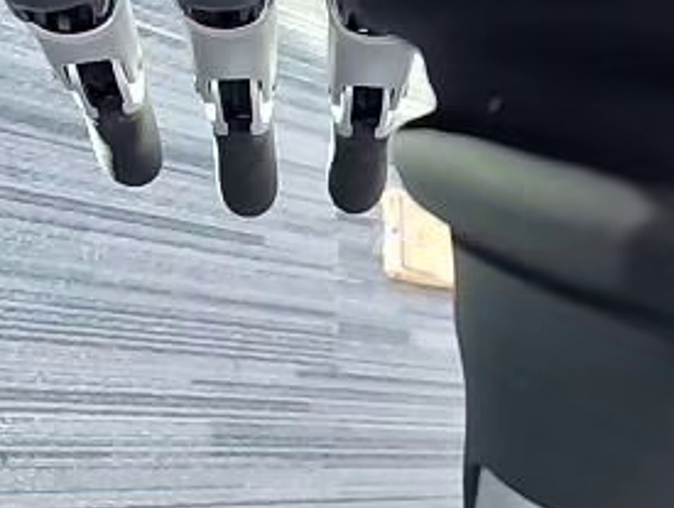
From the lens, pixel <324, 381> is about 0.73 meters away.
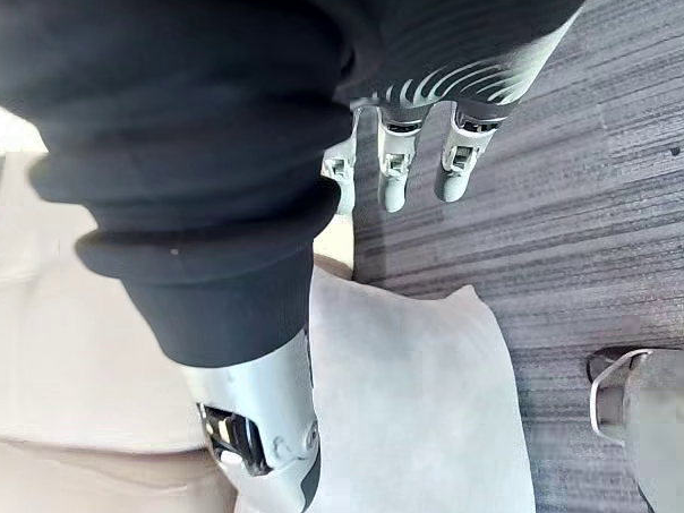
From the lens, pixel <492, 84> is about 0.09 meters away.
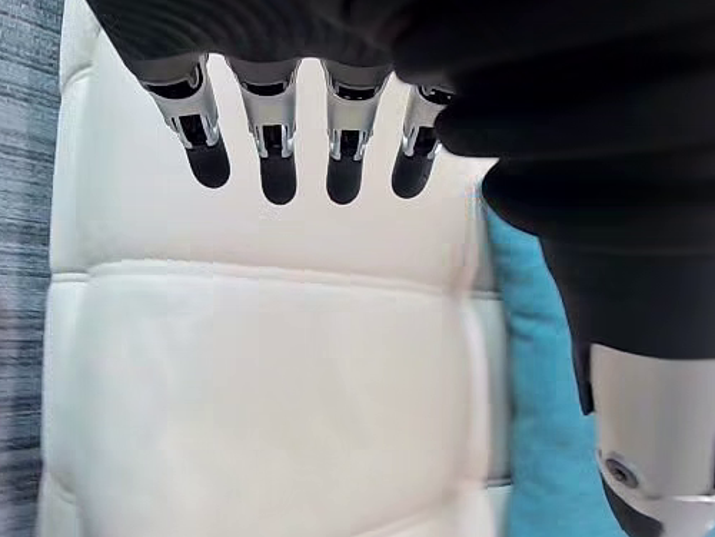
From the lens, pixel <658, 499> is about 0.07 meters away.
